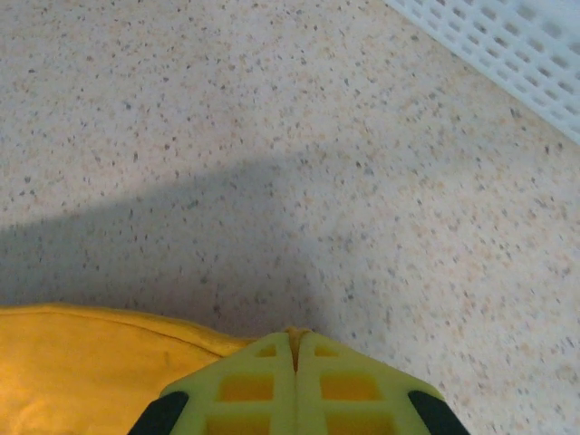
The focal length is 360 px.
Q: Work out how far the surface at (17,56) is from the camera's viewpoint.
[a] 42.6 centimeters [b] 11.8 centimeters [c] 22.4 centimeters
A: c
Q: The t-shirt at (82,372) closer than 24 centimeters to the lens?
[a] No [b] Yes
A: b
Q: Which one is less deep in the scene, the surface at (499,410) or the surface at (54,196)?
[a] the surface at (54,196) [b] the surface at (499,410)
A: b
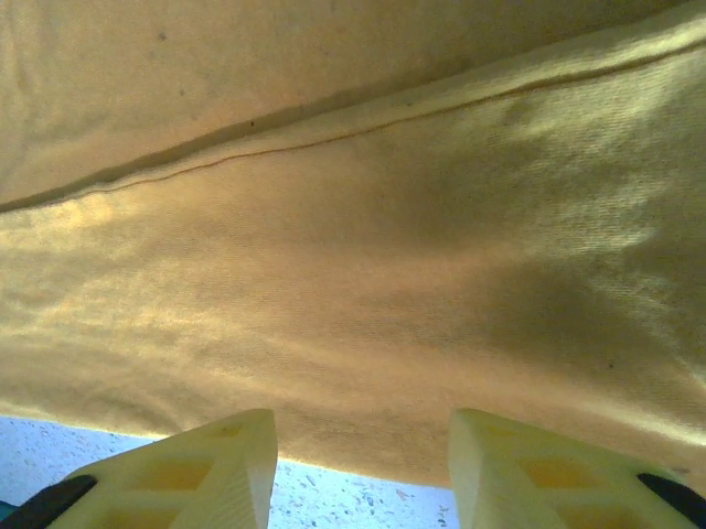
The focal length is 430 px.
Q: Work out how far the cloth at (353,254) is from the camera's viewpoint.
[a] 5.9 centimeters [b] 24.2 centimeters [c] 48.9 centimeters [d] 12.0 centimeters
A: d
Q: The surface at (4,271) closer than 44 centimeters to the lens?
[a] Yes [b] No
A: a
Q: Which one is less deep in the scene, the surface at (64,131) or the surface at (135,325)?
[a] the surface at (64,131) [b] the surface at (135,325)
A: a
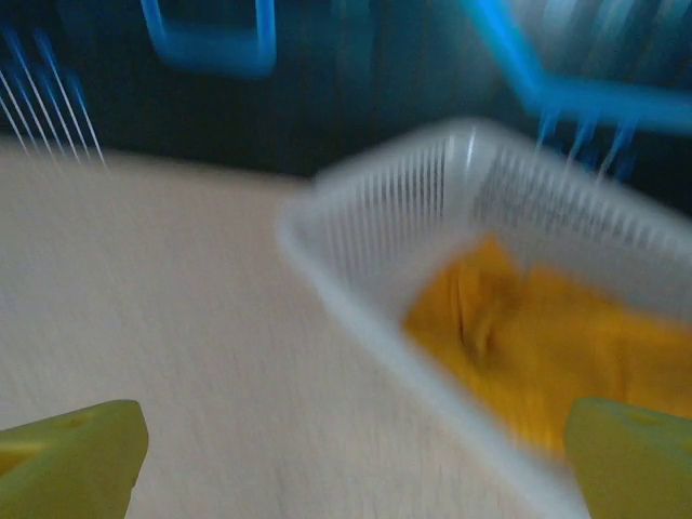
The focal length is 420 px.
Q: Work out how far the t-shirt at (541,335) is from the camera's viewpoint.
[a] 147.4 centimeters [b] 31.7 centimeters [c] 68.3 centimeters
A: b
Q: The surface at (542,78) closer than 58 centimeters to the lens?
[a] No [b] Yes
A: b
Q: Which one is less deep in the scene, the surface at (482,484) or the surface at (202,82)?
[a] the surface at (482,484) [b] the surface at (202,82)
A: a
